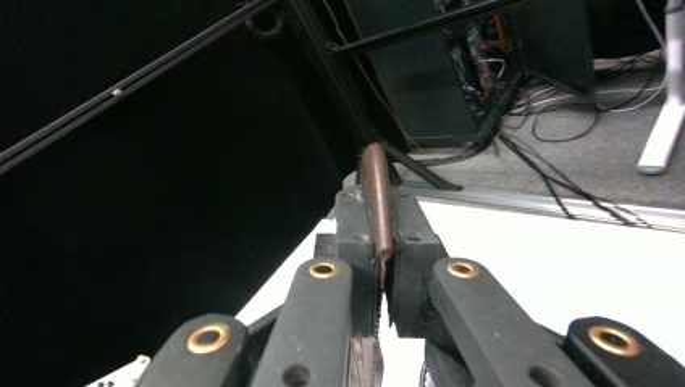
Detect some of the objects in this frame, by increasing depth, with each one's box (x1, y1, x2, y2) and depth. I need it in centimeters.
1. black metal stand: [0, 0, 276, 174]; 91.9 cm
2. black cable: [499, 134, 648, 226]; 114.1 cm
3. white metal leg: [637, 0, 685, 174]; 114.7 cm
4. black metal stand: [284, 0, 462, 190]; 143.9 cm
5. black cable: [595, 53, 664, 84]; 160.1 cm
6. black cable: [417, 135, 493, 166]; 166.5 cm

